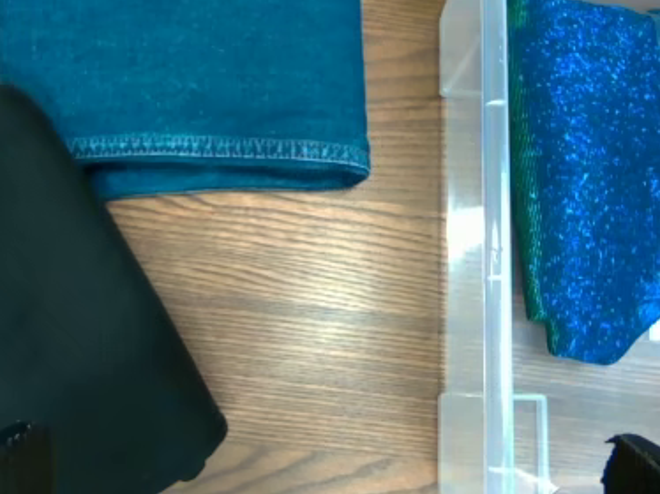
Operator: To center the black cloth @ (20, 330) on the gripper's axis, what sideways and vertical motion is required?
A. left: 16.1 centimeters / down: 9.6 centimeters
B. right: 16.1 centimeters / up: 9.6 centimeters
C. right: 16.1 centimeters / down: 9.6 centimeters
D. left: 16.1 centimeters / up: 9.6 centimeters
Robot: A
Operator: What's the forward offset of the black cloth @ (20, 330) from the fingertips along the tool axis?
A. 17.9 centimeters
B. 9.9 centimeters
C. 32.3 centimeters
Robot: A
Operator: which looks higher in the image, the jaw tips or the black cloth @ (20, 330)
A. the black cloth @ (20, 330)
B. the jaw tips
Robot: A
